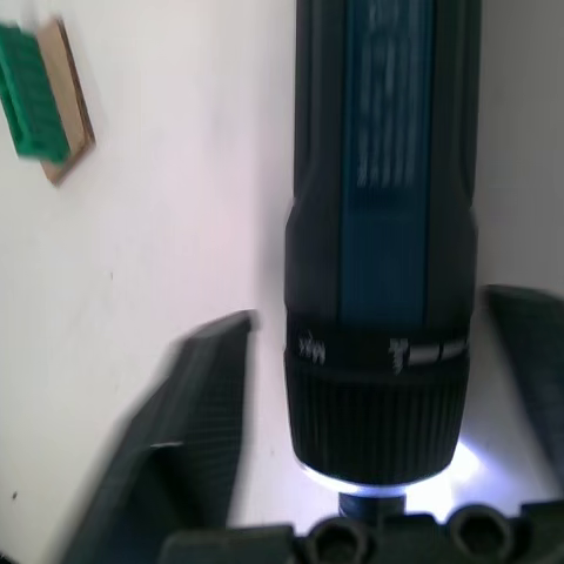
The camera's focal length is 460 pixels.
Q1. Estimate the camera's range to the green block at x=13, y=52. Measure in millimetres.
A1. 177

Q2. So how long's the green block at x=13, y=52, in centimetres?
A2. 5.2

